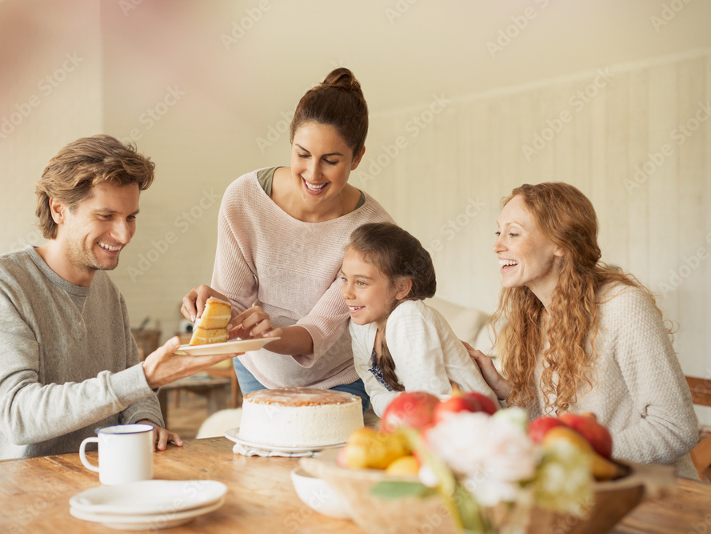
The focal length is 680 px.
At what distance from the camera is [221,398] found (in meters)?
6.50

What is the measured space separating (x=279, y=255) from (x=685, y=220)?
14.1 ft

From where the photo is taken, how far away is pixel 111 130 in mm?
7769

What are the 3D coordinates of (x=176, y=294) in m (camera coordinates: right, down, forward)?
(-2.36, 0.36, 8.88)

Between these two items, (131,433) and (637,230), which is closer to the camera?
(131,433)

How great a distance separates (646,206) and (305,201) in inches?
171

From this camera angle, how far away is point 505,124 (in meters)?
6.69

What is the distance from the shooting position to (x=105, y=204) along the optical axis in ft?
6.29

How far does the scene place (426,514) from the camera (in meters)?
0.81

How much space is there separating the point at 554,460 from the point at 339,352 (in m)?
1.73

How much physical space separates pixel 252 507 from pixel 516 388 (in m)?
1.03

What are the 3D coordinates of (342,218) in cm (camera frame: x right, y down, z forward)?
(-5, -17, 239)

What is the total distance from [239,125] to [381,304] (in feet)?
22.9

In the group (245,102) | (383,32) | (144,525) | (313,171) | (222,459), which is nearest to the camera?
(144,525)

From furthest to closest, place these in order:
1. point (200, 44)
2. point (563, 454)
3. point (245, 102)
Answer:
point (245, 102), point (200, 44), point (563, 454)

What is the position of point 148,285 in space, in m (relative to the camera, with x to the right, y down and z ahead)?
(-2.66, 0.24, 8.65)

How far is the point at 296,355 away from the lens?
2.21m

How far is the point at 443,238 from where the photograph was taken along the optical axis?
7.28 metres

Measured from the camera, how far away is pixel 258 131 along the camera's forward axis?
29.7ft

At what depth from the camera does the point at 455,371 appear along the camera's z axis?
2.07 metres

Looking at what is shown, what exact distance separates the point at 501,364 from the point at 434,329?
10.0 inches

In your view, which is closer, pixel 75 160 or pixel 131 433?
pixel 131 433

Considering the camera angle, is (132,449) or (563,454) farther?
(132,449)
